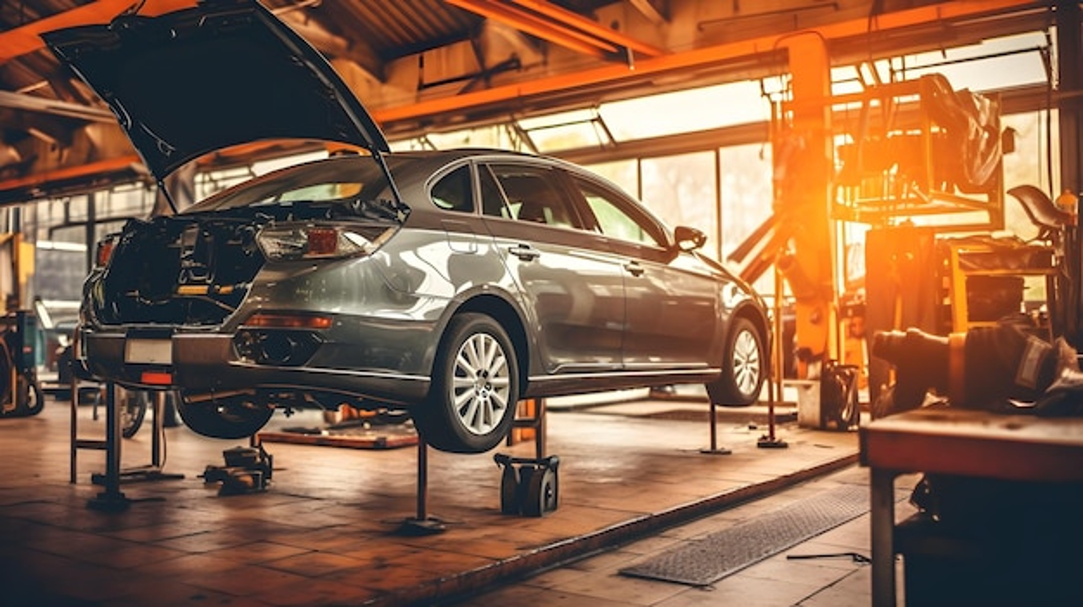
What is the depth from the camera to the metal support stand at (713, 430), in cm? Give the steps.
Opposite edges: (712, 400), (703, 454)
Real size parallel to the image plane ≈ 38.8 cm
Apparent size = sqrt((712 - 703)^2 + (454 - 400)^2) = 55 px
Focal length ≈ 960 px
Distance from the camera = focal length * real size / apparent size = 960 * 38.8 / 55 = 677.2 cm
